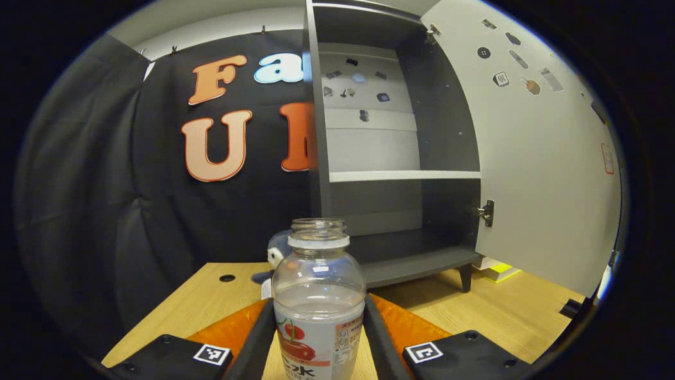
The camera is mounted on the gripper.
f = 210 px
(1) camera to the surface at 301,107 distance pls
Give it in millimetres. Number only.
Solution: 730
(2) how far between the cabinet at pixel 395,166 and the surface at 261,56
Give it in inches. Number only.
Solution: 34.3
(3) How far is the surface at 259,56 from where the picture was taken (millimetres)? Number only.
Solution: 755
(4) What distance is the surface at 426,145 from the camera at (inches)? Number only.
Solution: 23.3
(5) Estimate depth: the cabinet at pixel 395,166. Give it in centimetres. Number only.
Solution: 62.4
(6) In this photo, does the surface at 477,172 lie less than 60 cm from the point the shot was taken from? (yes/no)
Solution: Yes
